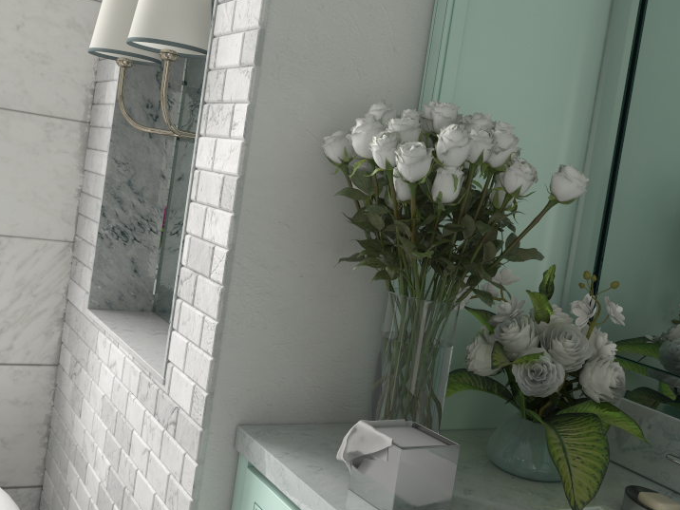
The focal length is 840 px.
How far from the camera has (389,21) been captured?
5.32 ft

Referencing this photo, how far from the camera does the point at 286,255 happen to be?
5.21ft

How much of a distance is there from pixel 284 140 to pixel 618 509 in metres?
0.87

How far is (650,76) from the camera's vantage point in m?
1.72

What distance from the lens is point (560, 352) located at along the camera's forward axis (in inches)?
58.1

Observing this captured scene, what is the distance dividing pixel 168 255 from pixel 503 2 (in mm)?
1185

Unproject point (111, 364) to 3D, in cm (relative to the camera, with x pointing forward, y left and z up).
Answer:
(211, 57, -27)

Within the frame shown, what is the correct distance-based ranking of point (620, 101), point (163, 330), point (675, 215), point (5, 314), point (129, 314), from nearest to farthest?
point (675, 215)
point (620, 101)
point (163, 330)
point (129, 314)
point (5, 314)

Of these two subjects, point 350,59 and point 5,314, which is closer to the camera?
point 350,59

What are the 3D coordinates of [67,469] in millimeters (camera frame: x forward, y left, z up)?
(2393, 765, -603)

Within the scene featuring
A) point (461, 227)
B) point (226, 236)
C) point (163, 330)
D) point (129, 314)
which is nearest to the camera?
point (461, 227)

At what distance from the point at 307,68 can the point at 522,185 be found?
48 cm

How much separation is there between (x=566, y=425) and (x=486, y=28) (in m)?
0.78

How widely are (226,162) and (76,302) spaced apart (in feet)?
3.69

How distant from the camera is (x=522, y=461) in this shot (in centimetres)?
152

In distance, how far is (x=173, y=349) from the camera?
5.67 ft

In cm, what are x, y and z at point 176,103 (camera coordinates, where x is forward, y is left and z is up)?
(238, 46, 43)

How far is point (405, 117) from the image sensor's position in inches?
55.8

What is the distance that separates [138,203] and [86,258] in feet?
0.75

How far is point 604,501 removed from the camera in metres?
1.47

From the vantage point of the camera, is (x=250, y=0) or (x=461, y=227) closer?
(x=461, y=227)

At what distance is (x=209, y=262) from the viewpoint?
1.60m
